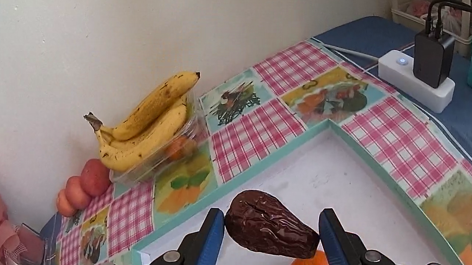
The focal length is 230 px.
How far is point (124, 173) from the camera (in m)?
0.288
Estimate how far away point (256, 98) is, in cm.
36.1
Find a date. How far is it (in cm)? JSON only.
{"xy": [271, 225], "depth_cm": 11.1}
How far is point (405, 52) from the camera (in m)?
0.308
